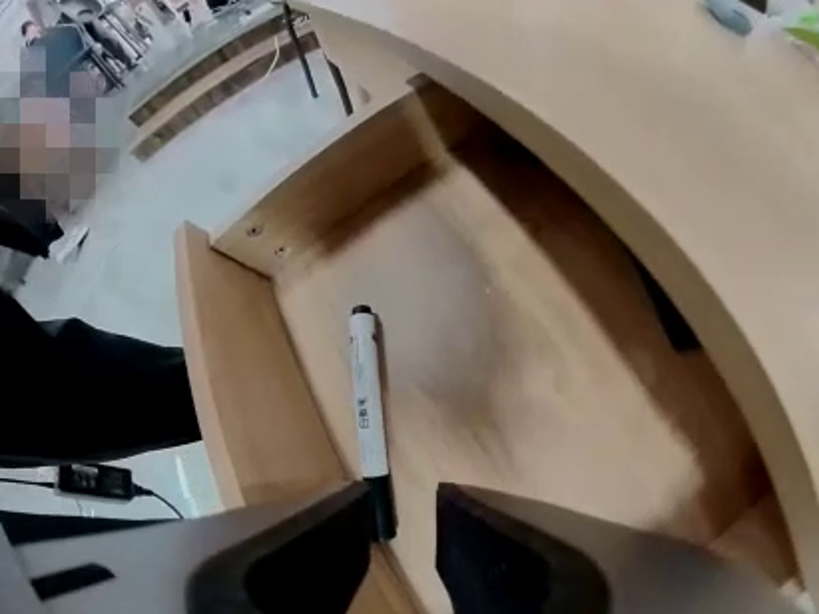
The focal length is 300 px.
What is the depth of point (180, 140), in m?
1.119
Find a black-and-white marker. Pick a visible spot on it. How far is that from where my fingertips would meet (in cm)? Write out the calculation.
Where the fingertips would meet: at (390, 480), depth: about 10.7 cm
Black-and-white marker: at (363, 351), depth: about 19.2 cm
Forward = object depth - fingertip depth = 19.2 - 10.7 = 8.5 cm
Right of the fingertips: about -2.2 cm
Down from the fingertips: about -4.4 cm
Total distance = sqrt(forward^2 + right^2 + down^2) = sqrt(8.5^2 + (-2.2)^2 + (-4.4)^2) = 9.8 cm
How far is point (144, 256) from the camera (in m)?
0.879
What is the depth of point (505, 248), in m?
0.189
